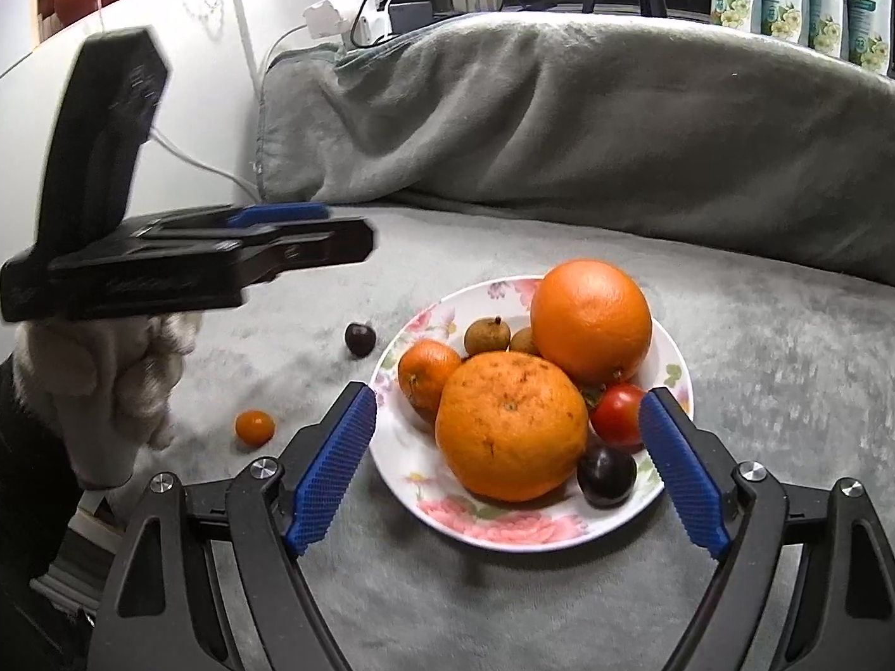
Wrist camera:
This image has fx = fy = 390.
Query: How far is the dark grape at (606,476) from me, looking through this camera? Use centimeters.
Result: 14.8cm
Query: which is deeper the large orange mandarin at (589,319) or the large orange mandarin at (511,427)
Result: The large orange mandarin at (589,319)
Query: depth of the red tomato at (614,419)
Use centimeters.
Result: 17.3cm
